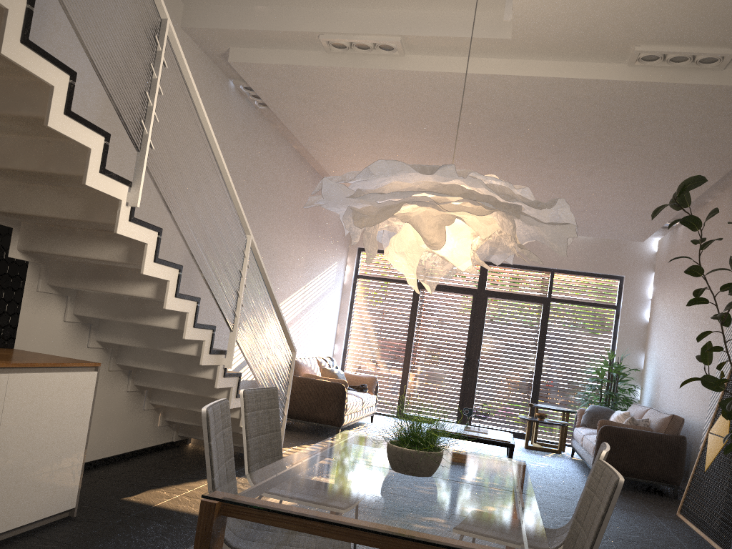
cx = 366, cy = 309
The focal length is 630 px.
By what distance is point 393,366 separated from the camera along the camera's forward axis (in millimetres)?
11225

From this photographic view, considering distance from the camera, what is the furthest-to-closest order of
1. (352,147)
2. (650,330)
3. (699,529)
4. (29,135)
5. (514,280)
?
1. (514,280)
2. (650,330)
3. (352,147)
4. (699,529)
5. (29,135)

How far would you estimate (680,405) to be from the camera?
791 centimetres

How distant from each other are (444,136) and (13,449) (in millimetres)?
4874

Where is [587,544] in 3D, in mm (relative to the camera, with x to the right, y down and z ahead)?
(705, 749, 2017)

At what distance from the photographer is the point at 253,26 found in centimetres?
501

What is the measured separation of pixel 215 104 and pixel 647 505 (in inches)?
227

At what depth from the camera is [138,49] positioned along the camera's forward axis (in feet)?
10.2

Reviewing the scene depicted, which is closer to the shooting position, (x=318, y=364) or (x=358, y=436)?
(x=358, y=436)

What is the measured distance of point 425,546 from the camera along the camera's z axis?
175 cm

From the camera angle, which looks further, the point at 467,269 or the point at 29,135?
the point at 29,135

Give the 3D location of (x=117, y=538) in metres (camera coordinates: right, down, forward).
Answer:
(-1.33, 1.22, 3.38)

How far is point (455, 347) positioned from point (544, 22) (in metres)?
7.22

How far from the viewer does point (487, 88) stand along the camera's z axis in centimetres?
520

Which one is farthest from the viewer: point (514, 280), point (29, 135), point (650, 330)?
point (514, 280)

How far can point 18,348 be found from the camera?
12.7ft

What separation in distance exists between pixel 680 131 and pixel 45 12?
16.3 feet

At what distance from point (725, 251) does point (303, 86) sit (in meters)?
4.93

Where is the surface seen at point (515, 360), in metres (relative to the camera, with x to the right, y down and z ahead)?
(2.54, 0.88, 10.80)

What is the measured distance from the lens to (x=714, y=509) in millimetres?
5349

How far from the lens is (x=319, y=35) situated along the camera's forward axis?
4950 mm

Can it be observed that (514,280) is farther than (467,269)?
Yes

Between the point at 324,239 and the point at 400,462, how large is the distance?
7509mm
